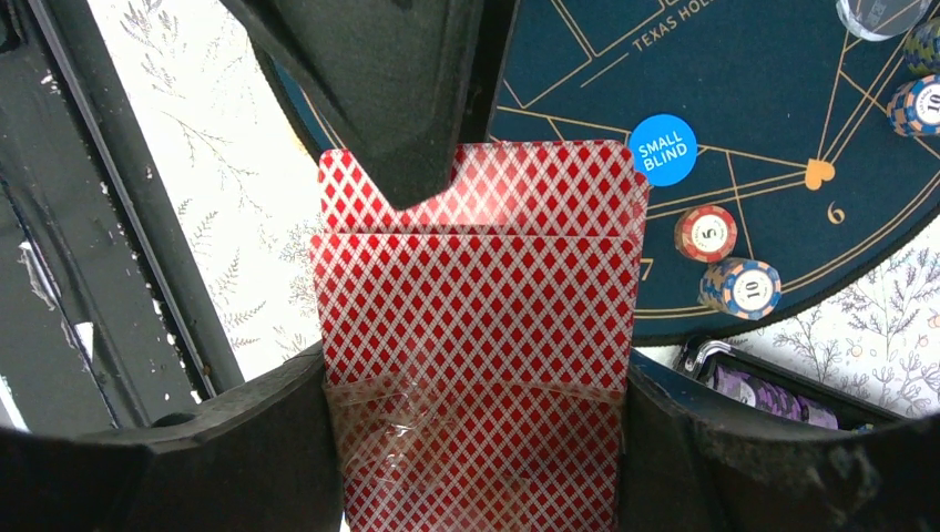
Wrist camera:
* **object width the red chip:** 43 millimetres
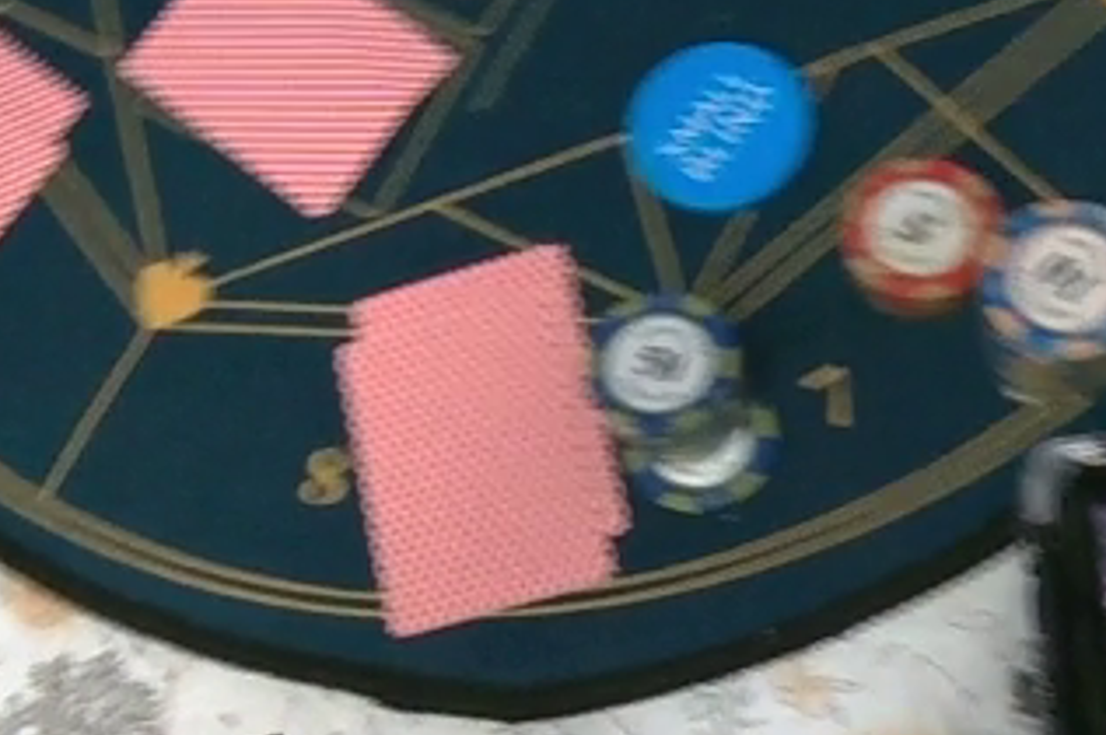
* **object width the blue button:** 52 millimetres
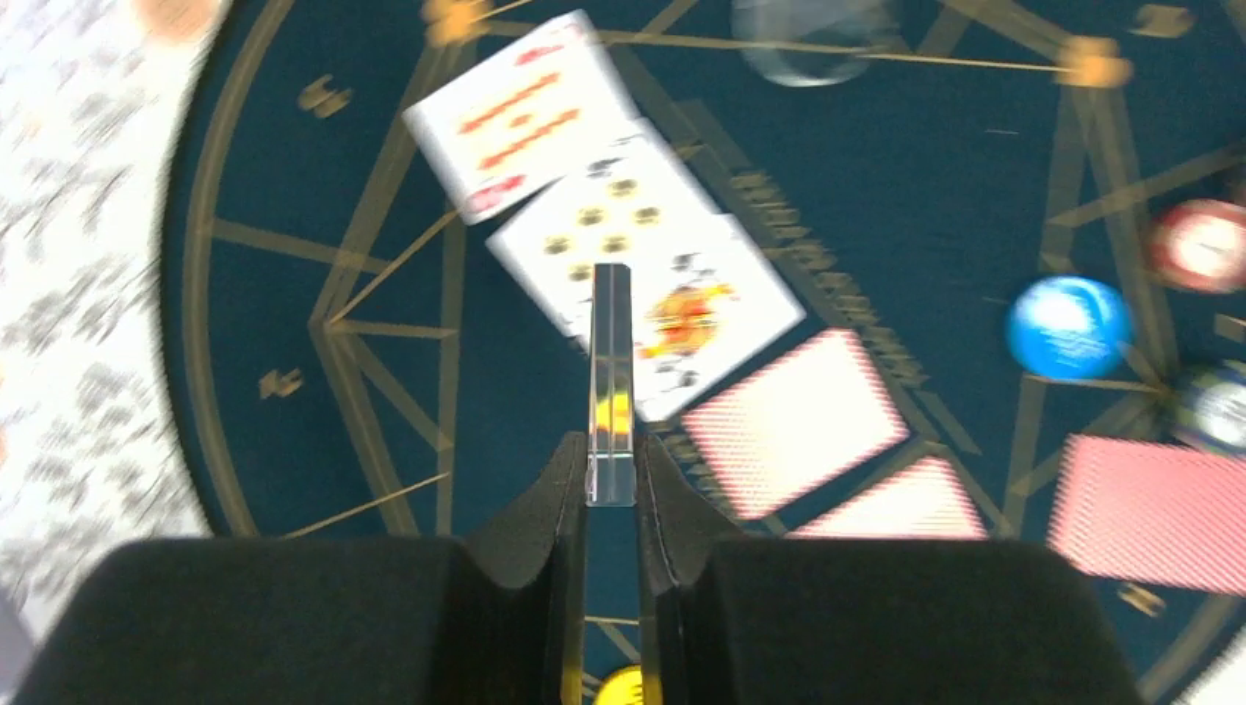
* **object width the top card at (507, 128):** 64 millimetres
